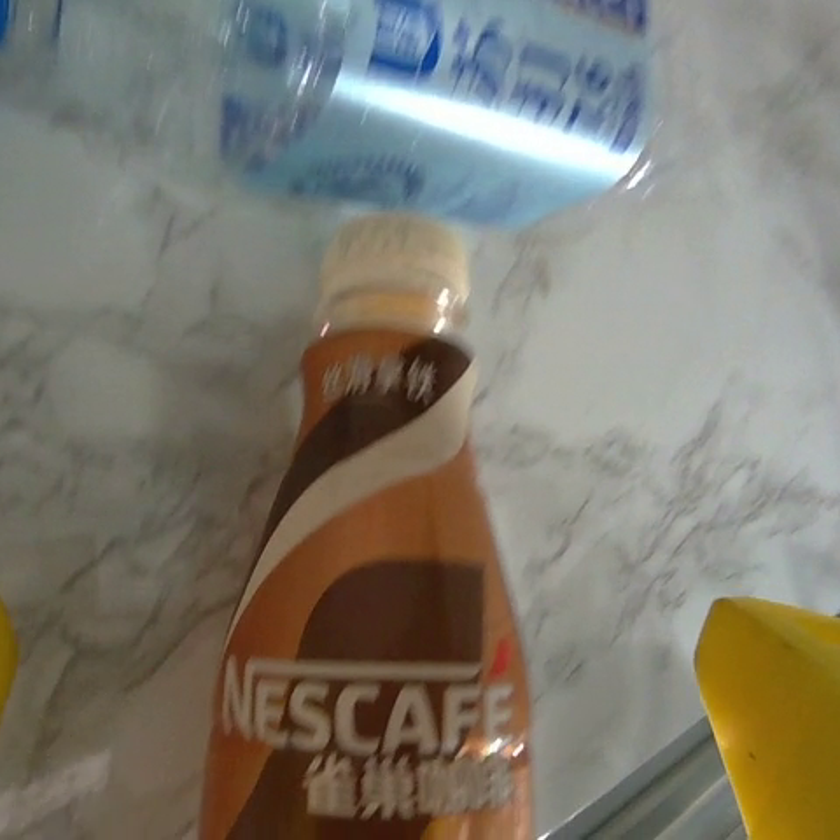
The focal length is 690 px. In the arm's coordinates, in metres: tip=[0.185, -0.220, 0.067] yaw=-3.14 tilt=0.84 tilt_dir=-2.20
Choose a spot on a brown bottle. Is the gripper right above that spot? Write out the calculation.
Brown bottle: pixel (371, 699)
Spot straight below the gripper: (296, 613)
Offset right in the picture ≈ 0.006 m
Offset up in the picture ≈ -0.012 m
Picture right, in the arm's axes = (cos(yaw), sin(yaw)) = (cos(-3.14), sin(-3.14)) = (-1.000, -0.002)
Picture up, in the arm's axes = (-sin(yaw), cos(yaw)) = (0.002, -1.000)
Move = offset right × picture right + offset up × picture up = 0.006 × (-1.000, -0.002) + (-0.012) × (0.002, -1.000) = (-0.006, 0.012) m
New position = tip + move = (0.185, -0.220) + (-0.006, 0.012) = (0.179, -0.208) m
Length of the move = √((-0.006)² + 0.012²) = 0.013 m
Lined up (within 0.02 m)? 0.013 < 0.02, so yes
